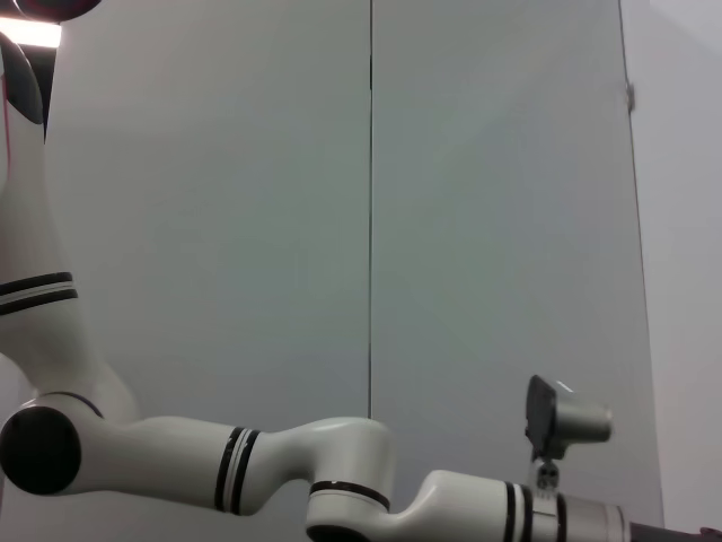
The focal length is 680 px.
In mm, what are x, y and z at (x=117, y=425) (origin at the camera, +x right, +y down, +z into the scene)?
(-171, 104, 469)

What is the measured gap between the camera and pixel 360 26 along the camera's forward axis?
0.933 meters

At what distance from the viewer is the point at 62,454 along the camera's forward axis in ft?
1.496

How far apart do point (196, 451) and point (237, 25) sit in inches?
24.34

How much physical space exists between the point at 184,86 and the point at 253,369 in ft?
1.192

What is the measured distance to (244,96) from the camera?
2.852 feet

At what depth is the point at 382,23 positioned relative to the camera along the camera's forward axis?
3.091ft

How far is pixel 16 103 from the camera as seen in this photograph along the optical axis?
463 mm

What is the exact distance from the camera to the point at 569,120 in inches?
38.04

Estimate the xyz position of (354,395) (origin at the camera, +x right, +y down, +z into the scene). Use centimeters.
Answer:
(-1.6, 14.5, 80.3)

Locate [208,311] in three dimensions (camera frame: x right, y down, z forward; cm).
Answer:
(-18.5, 4.4, 79.0)

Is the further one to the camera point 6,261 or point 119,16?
point 119,16

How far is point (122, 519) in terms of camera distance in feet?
2.359

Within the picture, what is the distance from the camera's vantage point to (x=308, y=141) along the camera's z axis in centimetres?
87.3

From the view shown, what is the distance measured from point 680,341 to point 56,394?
71.3 cm

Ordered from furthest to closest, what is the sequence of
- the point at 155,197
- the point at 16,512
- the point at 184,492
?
1. the point at 155,197
2. the point at 16,512
3. the point at 184,492

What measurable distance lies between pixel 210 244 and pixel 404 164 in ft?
0.892

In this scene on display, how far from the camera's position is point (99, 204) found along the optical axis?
0.794 meters

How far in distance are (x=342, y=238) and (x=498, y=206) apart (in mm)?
218

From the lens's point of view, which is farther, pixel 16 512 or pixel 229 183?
pixel 229 183

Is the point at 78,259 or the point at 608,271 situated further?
the point at 608,271

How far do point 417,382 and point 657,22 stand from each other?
1.940 feet

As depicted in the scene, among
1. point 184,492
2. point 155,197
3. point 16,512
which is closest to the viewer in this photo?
point 184,492
